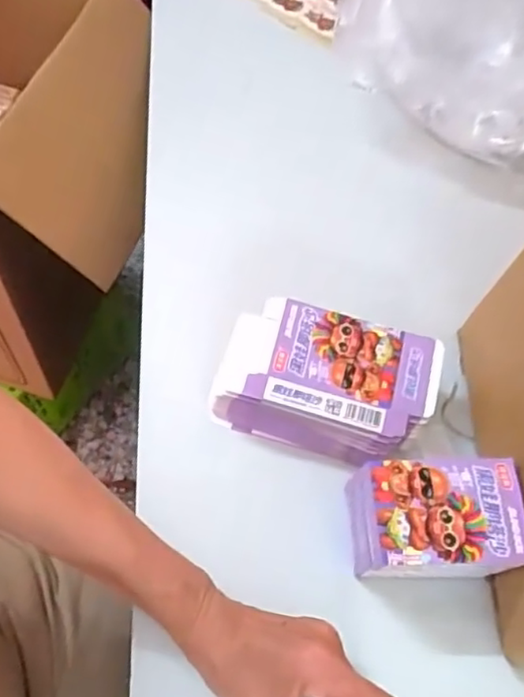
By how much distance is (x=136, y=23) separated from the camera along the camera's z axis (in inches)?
27.48

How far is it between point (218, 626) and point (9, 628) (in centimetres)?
18.6

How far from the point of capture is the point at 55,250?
2.039ft

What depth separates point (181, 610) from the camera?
1.131 ft

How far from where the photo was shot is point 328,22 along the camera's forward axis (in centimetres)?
69.8

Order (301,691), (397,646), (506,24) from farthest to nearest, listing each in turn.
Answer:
(506,24) > (397,646) > (301,691)

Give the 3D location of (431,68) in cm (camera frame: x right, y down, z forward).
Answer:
(14.2, -24.0, 60.7)

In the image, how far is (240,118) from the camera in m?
0.70

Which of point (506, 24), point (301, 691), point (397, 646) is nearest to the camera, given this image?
point (301, 691)

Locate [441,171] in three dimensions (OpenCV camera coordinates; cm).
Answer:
(16.0, -15.8, 62.9)

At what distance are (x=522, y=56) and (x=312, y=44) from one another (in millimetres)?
204

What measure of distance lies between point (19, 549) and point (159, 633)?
0.17 m

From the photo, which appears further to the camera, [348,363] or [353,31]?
[353,31]

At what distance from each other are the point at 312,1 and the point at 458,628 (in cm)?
61.9

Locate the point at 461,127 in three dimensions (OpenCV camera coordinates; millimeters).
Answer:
(174, -194, 623)

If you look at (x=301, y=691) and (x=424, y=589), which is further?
(x=424, y=589)

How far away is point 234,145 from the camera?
2.291 feet

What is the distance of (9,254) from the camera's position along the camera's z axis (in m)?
1.09

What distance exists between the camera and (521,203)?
0.62 metres

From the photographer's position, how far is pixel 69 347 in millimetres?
1163

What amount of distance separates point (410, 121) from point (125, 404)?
763 mm

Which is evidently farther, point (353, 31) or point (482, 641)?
point (353, 31)

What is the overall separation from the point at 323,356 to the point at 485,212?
25.7cm
